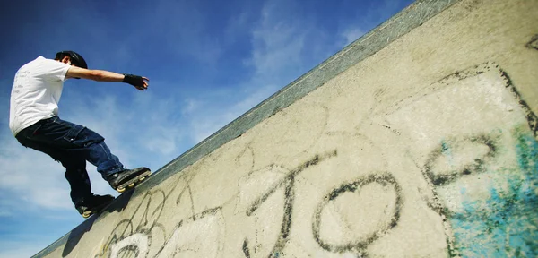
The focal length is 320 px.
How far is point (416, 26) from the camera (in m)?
1.46
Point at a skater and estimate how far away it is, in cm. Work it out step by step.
Pixel: (66, 133)
Edges: (30, 62), (109, 202)
Size in the image = sqrt((109 - 30)^2 + (202 - 62)^2) = 161 px
Actual size ≈ 115.9 cm
Depth = focal length * actual size / size in the image = 320 * 115.9 / 161 = 230.4 cm
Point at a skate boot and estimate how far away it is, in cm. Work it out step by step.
Pixel: (127, 178)
Edges: (109, 184), (151, 171)
Size in the image = sqrt((151 - 109)^2 + (184 - 171)^2) = 44 px
Actual size ≈ 32.5 cm
Depth = focal length * actual size / size in the image = 320 * 32.5 / 44 = 236.4 cm
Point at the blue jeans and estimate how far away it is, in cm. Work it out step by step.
Pixel: (72, 151)
Edges: (30, 125), (108, 175)
Size in the image = sqrt((108 - 30)^2 + (175 - 125)^2) = 93 px
Actual size ≈ 67.8 cm
Depth = focal length * actual size / size in the image = 320 * 67.8 / 93 = 233.3 cm
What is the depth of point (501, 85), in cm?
116.7
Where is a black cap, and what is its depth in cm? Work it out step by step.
Pixel: (73, 58)
Edges: (58, 52), (87, 64)
Size in the image = sqrt((87 - 58)^2 + (64 - 52)^2) = 31 px
Actual size ≈ 24.9 cm
Depth = focal length * actual size / size in the image = 320 * 24.9 / 31 = 257.0 cm
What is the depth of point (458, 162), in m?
1.17
